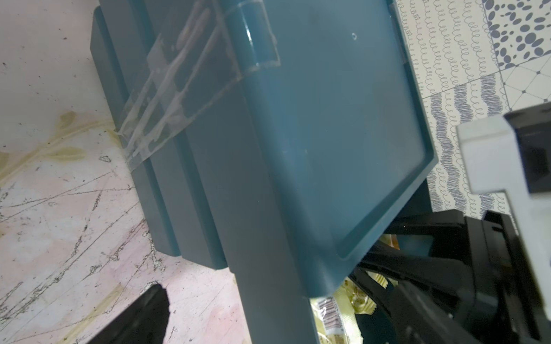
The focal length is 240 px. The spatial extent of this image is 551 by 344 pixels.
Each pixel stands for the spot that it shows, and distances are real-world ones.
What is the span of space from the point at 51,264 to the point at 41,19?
0.21m

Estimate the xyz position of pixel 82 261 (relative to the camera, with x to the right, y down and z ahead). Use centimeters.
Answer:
(-17.2, 7.5, 21.8)

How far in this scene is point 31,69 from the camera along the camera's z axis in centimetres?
21.2

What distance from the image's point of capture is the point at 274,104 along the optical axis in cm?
8.6

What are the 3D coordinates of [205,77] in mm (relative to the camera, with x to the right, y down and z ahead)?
(-30, -38, 101)

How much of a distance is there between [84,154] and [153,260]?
0.12 meters

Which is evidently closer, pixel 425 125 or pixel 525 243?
pixel 525 243

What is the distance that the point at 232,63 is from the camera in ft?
0.28

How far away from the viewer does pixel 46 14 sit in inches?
8.78

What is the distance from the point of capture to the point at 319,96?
0.361 ft

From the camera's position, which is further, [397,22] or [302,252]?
[397,22]

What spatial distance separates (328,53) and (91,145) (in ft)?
0.78

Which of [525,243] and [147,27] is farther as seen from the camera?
[147,27]

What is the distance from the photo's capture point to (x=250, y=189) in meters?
0.10

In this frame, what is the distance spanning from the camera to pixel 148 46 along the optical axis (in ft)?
0.44

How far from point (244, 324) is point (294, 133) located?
0.976 ft

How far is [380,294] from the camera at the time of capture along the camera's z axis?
0.547 feet

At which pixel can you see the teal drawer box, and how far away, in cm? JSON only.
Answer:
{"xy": [313, 122], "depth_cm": 10.3}
